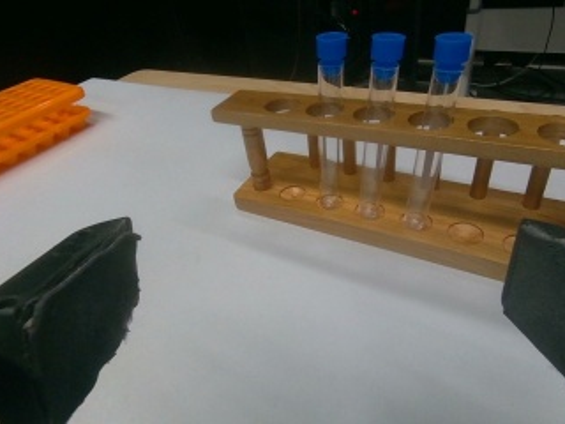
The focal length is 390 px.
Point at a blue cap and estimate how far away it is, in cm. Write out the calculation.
Pixel: (452, 43)
Endpoints: (453, 32), (453, 80)
Span in pixels = 80 - 32 = 48 px
Real span: about 2.1 cm
Distance = focal length * real span / span in pixels = 390 * 2.1 / 48 = 17.1 cm
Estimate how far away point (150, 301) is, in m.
0.245
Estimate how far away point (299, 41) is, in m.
1.548
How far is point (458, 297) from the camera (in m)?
0.212
